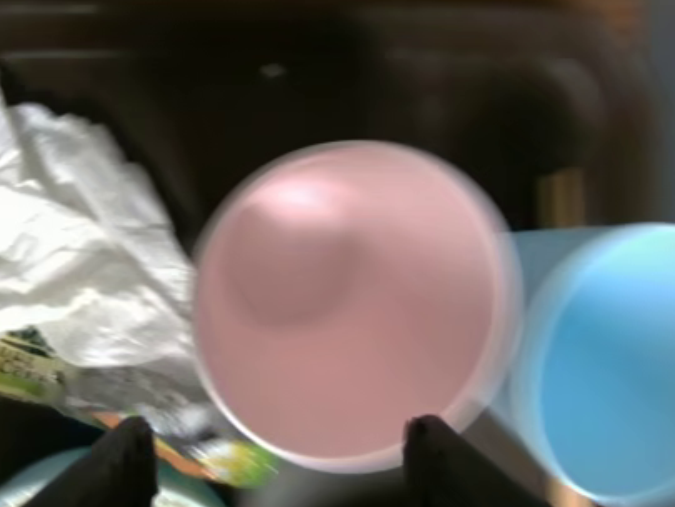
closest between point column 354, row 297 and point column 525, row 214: point column 354, row 297
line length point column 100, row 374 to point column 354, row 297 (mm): 82
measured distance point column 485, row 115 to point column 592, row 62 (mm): 49
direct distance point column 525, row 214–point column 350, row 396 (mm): 126
